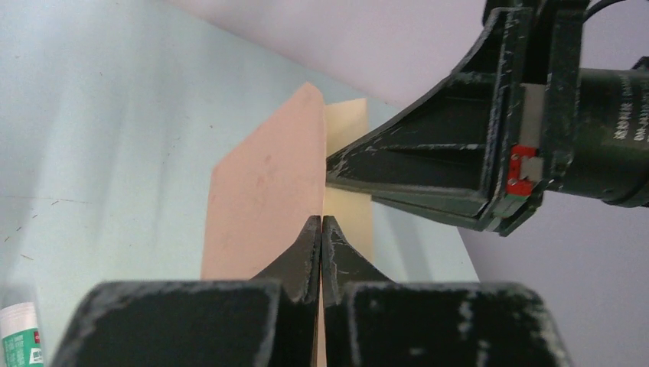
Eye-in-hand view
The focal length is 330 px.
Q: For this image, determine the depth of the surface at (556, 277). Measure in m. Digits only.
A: 0.662
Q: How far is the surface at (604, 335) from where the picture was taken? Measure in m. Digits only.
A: 0.595
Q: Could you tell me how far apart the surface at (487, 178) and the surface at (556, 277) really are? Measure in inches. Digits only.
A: 27.3
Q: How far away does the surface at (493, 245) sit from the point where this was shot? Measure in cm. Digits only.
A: 77.2
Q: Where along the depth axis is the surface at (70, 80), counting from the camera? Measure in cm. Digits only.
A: 38.0
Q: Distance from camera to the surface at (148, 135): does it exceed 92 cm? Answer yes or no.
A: No.
